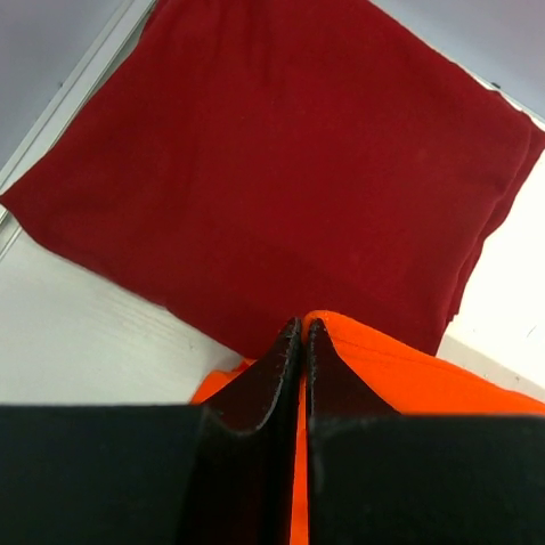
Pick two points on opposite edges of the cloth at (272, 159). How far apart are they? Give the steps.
Real span ~ 22.2 cm
Edges: (114, 74), (471, 267)
Span in the image = sqrt((471 - 114)**2 + (267 - 74)**2) = 406 px
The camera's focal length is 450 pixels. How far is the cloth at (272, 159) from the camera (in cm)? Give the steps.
Distance from the camera = focal length * real span / span in the image = 450 * 22.2 / 406 = 24.6 cm
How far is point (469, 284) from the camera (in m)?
0.294
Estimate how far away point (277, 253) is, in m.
0.237
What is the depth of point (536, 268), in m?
0.310
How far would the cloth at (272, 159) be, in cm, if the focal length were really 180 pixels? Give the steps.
Distance from the camera = focal length * real span / span in the image = 180 * 22.2 / 406 = 9.8 cm
